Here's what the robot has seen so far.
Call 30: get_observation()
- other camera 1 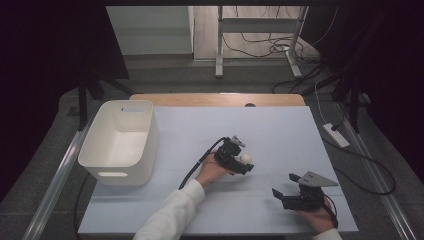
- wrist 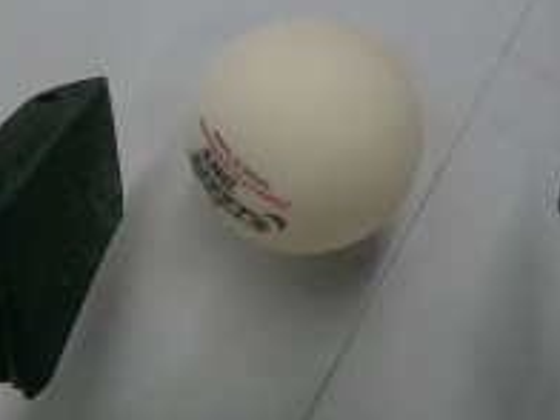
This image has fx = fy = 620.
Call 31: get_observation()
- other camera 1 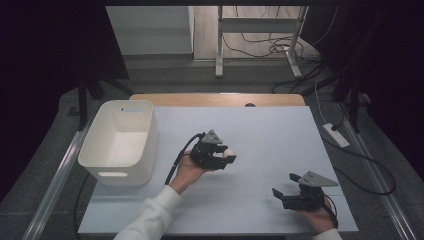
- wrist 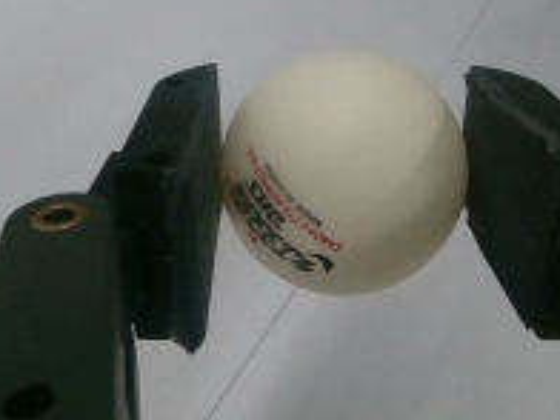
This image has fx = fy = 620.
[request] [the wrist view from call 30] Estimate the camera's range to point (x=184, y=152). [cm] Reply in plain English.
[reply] About 12.3 centimetres.
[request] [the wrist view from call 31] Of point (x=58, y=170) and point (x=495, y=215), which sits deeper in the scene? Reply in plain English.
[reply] Point (x=58, y=170), it's more distant.
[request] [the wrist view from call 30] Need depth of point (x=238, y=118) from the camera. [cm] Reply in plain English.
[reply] Maybe 8.9 centimetres.
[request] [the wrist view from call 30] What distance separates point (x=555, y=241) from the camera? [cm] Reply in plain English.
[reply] It's about 13.1 centimetres away.
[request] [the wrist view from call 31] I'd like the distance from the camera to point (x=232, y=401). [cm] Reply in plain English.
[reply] I'd estimate 18.5 centimetres.
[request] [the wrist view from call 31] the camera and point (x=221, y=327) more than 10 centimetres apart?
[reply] Yes
